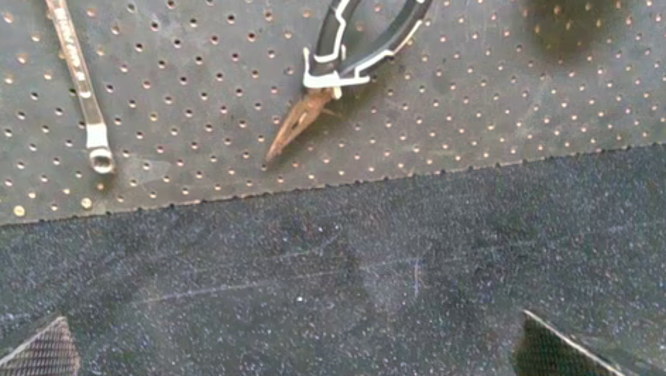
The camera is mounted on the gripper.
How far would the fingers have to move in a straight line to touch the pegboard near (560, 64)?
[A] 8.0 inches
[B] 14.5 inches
B

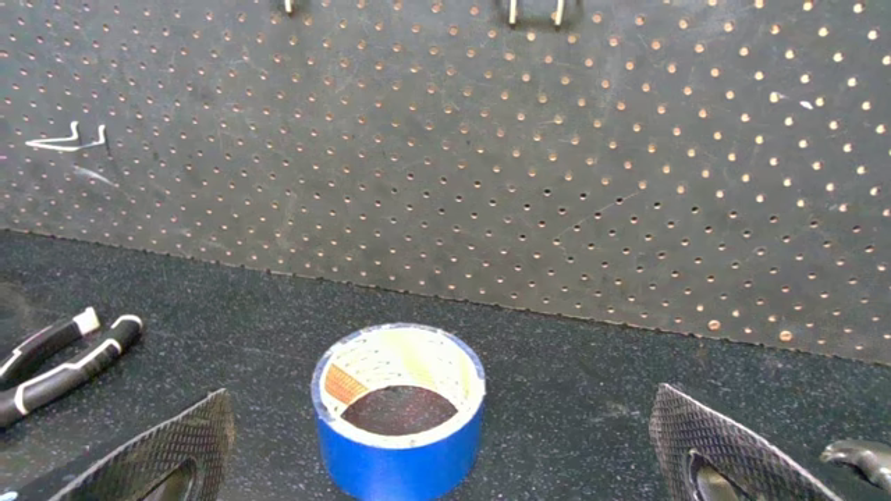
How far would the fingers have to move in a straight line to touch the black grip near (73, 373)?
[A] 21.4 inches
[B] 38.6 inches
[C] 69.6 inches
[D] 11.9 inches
D

